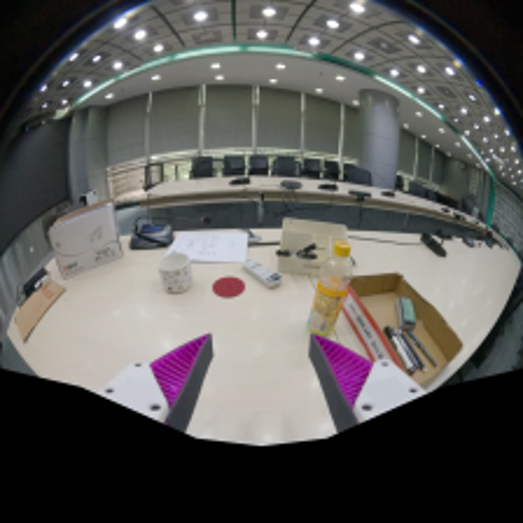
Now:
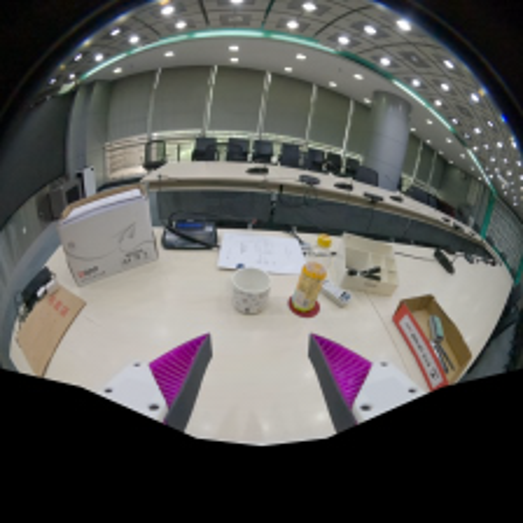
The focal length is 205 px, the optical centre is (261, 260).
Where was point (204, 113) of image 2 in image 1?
[198, 133]
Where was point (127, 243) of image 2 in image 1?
[97, 243]
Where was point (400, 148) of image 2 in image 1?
[392, 145]
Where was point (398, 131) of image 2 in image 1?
[388, 128]
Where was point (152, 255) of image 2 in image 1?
[118, 253]
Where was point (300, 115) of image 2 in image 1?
[292, 126]
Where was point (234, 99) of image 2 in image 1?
[226, 116]
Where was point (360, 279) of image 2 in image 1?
[297, 260]
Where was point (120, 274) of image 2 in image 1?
[93, 269]
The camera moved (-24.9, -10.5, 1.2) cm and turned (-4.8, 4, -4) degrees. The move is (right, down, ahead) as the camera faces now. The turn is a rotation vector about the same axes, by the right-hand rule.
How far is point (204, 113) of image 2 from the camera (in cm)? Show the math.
Match in image 1: (198, 133)
Lens distortion: too large to triangulate
Depth by eye: about 380.6 cm
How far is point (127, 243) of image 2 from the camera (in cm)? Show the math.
Match in image 1: (97, 243)
Lens distortion: too large to triangulate
Depth by eye: about 51.3 cm
